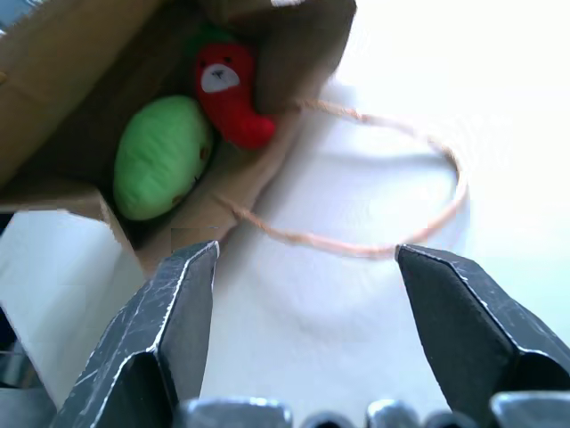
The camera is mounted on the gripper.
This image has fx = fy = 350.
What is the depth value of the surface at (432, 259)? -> That's 0.084 m.
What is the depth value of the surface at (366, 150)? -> That's 0.189 m.
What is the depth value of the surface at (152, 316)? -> That's 0.063 m.
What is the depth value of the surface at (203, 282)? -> That's 0.083 m.
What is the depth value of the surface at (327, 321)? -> That's 0.159 m.
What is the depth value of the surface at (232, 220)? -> That's 0.201 m.
